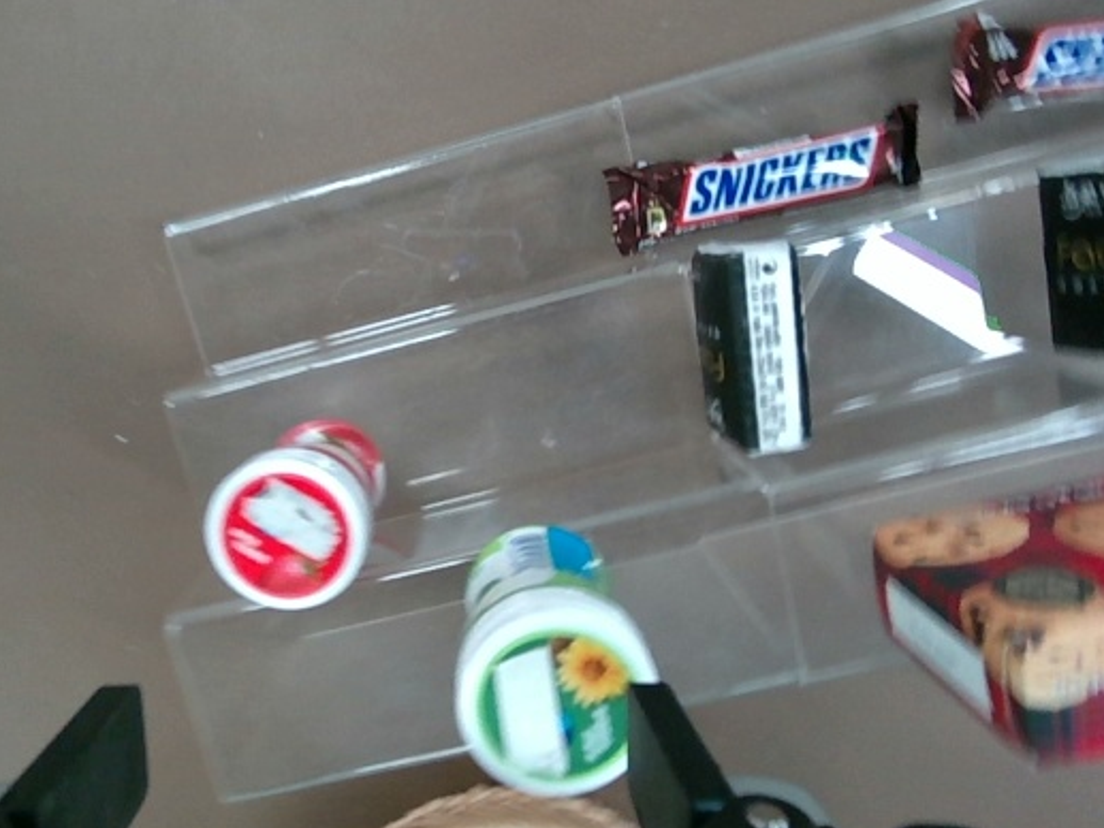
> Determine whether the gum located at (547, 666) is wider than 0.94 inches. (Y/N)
Y
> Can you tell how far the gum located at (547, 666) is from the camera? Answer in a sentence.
The distance from the camera to the gum located at (547, 666) is 8.6 inches.
